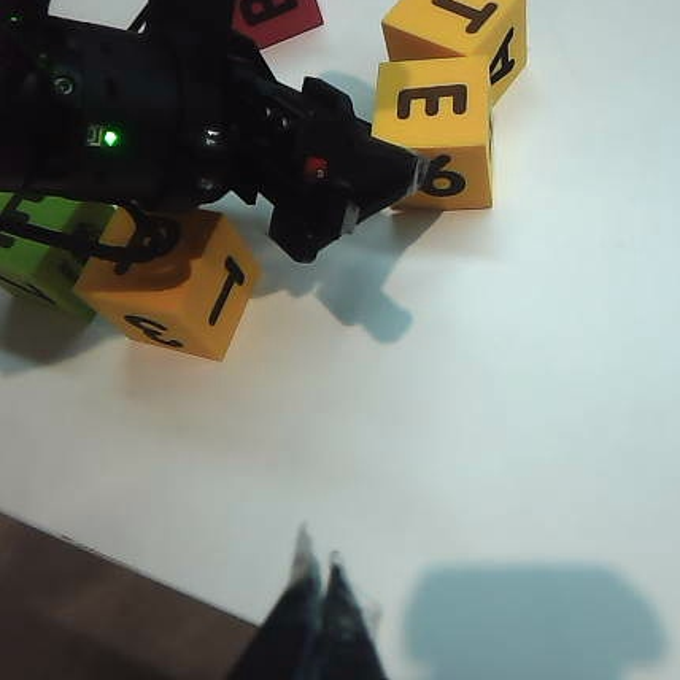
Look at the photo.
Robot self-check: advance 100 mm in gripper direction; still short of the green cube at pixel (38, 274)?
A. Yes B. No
A.
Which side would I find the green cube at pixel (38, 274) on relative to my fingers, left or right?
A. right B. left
B.
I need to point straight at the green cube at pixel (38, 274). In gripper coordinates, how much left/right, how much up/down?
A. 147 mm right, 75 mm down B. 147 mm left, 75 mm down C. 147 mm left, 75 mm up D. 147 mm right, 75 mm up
B.
